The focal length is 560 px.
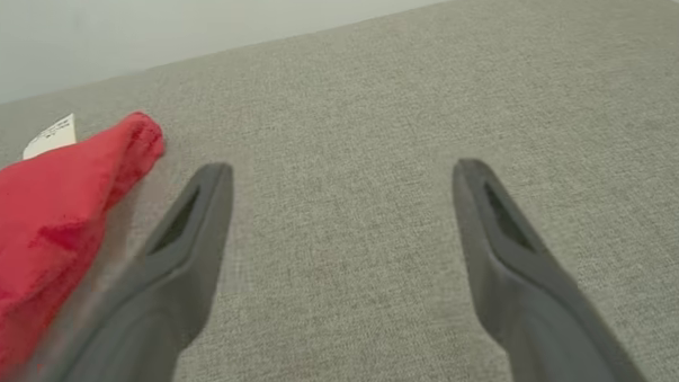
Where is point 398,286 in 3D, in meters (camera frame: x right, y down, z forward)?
(0.022, 0.034, 0.201)

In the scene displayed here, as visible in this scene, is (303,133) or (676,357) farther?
(303,133)

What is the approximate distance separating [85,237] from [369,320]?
114 millimetres

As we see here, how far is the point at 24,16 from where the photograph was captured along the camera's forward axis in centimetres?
55.5

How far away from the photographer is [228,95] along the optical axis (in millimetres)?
342

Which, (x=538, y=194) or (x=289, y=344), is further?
(x=538, y=194)

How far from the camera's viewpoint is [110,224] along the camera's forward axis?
0.833ft

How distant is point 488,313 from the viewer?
8.9cm

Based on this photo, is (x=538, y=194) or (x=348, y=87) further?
(x=348, y=87)

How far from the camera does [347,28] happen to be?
0.412m

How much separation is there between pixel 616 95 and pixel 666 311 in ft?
0.448

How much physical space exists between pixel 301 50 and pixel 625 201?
9.73 inches

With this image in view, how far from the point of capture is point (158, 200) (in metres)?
0.263

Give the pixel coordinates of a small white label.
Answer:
(50, 135)

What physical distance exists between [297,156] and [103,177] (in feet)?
0.287

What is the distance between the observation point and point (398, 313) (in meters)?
0.193

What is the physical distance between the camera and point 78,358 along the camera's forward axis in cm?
7.0

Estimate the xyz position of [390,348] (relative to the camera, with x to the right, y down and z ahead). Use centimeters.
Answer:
(1.7, 5.2, 18.4)
